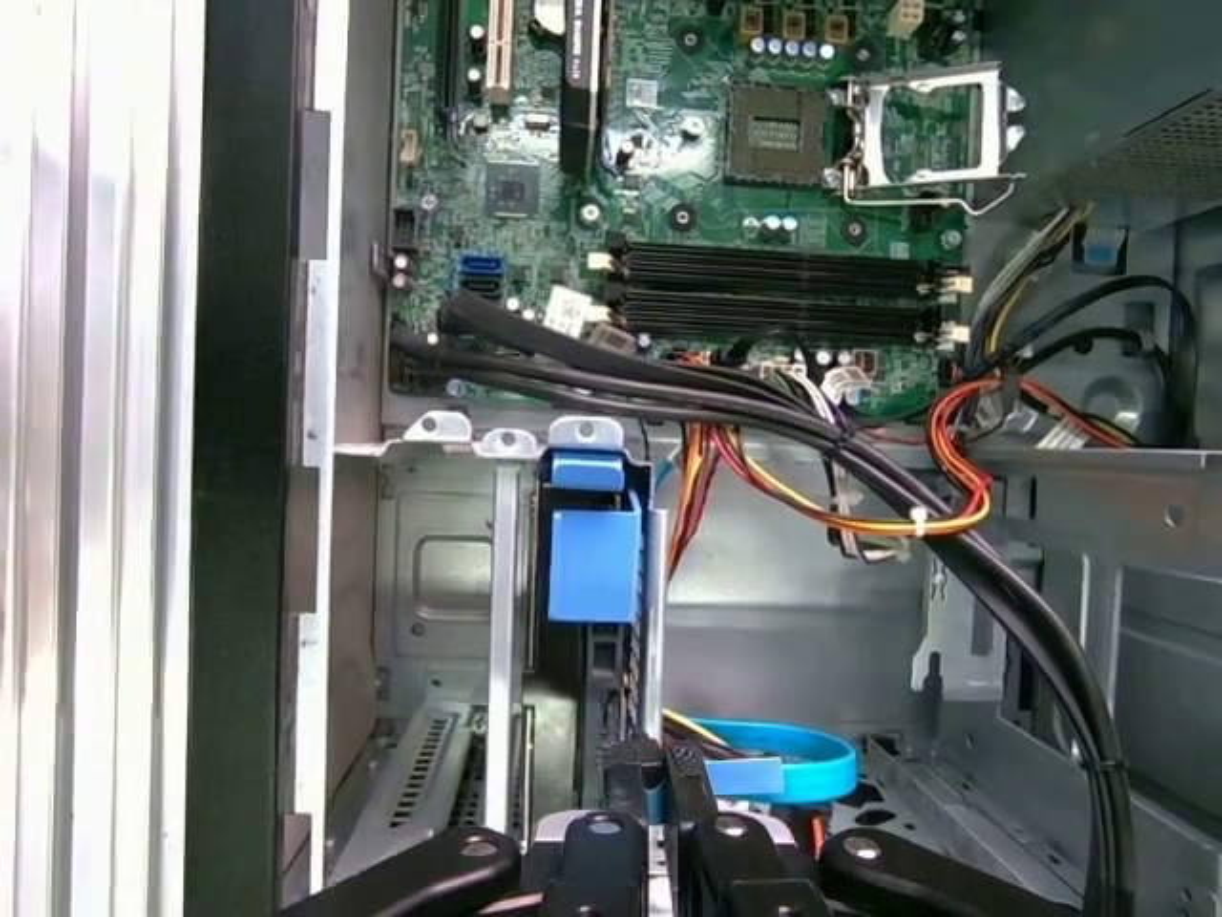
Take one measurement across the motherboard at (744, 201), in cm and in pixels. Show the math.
Physical size: about 24.2 cm
Edges: (391, 188), (960, 209)
Size in the image = sqrt((960 - 391)^2 + (209 - 188)^2) = 569 px
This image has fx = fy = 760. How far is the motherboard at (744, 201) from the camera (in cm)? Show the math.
Distance from the camera = focal length * physical size / size in the image = 760 * 24.2 / 569 = 32.3 cm
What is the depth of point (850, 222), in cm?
32.3
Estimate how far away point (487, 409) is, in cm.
31.5
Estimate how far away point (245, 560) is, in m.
0.15
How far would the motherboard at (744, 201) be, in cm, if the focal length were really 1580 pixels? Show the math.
Distance from the camera = focal length * physical size / size in the image = 1580 * 24.2 / 569 = 67.2 cm
